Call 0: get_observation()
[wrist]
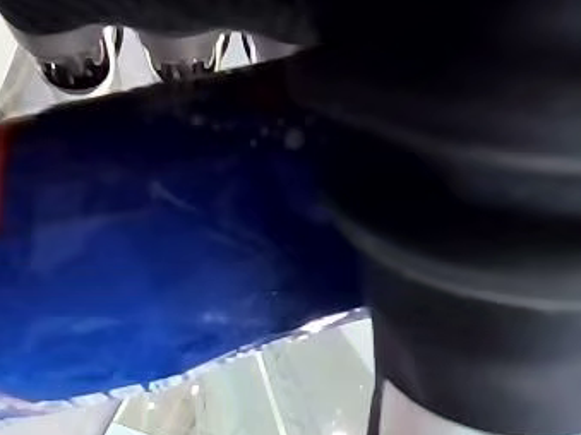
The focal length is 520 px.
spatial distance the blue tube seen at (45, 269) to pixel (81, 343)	1.4 centimeters
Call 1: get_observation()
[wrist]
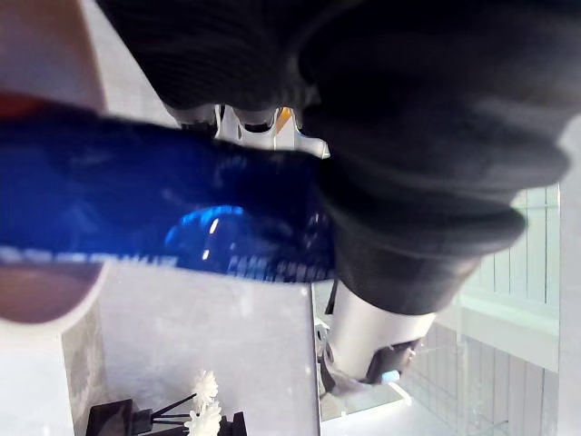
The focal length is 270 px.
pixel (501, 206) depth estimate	6.5 centimeters
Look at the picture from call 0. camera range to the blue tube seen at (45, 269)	8.0 centimeters
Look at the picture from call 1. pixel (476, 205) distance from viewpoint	6.5 centimeters
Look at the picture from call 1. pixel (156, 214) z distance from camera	10.6 centimeters
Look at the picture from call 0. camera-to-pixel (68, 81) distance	12.9 centimeters
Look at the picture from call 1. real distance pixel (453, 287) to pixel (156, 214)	10.5 centimeters
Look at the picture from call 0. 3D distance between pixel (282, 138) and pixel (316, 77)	1.3 centimeters
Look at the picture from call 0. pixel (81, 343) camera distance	8.4 centimeters
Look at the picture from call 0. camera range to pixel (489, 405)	6.8 centimeters
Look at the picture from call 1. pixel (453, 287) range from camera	8.0 centimeters
